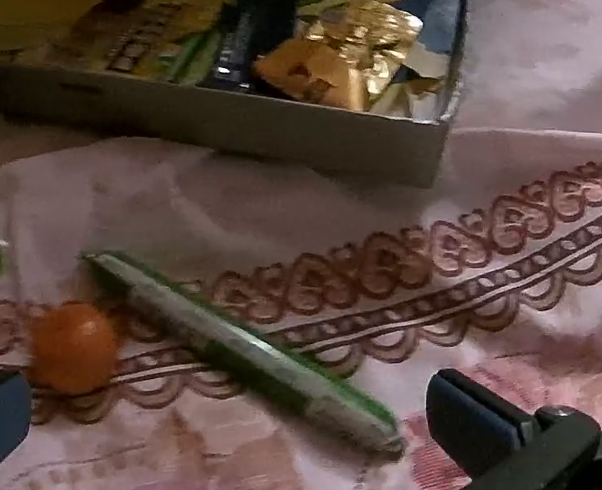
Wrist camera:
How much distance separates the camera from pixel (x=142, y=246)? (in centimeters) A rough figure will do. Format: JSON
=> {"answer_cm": 25}
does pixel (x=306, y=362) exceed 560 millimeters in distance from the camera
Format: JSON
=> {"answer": false}
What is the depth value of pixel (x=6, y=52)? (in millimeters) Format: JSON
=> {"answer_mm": 346}
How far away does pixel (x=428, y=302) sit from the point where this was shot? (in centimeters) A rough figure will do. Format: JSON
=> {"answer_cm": 26}
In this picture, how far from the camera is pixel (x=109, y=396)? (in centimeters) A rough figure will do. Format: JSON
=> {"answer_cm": 22}
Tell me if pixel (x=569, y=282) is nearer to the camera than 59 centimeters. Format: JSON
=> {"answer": true}
